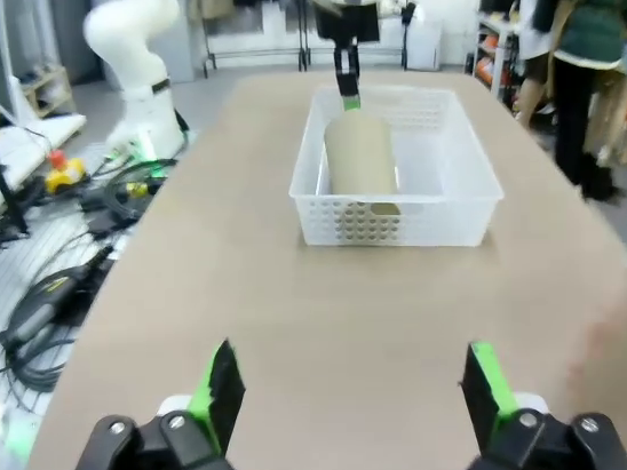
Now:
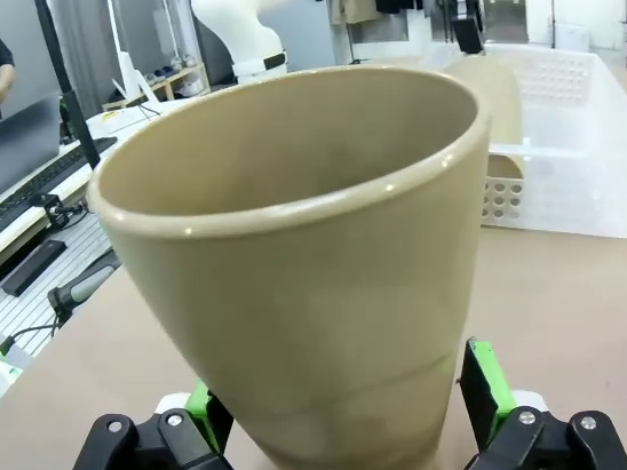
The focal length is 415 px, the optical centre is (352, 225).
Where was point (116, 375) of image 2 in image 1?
[134, 400]
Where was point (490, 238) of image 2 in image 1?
[376, 255]
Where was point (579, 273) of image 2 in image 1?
[444, 276]
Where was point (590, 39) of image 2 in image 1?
[443, 27]
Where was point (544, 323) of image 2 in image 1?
[424, 312]
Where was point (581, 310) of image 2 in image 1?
[448, 301]
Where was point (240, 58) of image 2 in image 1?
[131, 86]
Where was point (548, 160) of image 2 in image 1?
[418, 203]
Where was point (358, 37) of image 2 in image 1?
[213, 28]
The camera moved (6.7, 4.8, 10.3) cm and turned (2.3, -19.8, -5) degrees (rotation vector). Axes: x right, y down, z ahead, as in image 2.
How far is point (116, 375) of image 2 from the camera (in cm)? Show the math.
Same point in image 1: (134, 400)
Lens distortion: too large to triangulate
Depth ≈ 22.5 cm
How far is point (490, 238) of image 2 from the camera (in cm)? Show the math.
Same point in image 1: (376, 255)
Lens distortion: small
With the camera's turn undone = (376, 255) rotated by (-2.3, 19.8, 5) degrees = (525, 284)
Shift in y = 284 - 238 = 46 px
Pixels from centre = 284 - 225 = 59 px
Depth = (focal length · move down - pixels from centre · move ahead) / shift = (415 · 4.8 - 59 · 10.3) / 46 = (1992 - 607.7) / 46 = 1384.3 / 46 = 30.1 cm
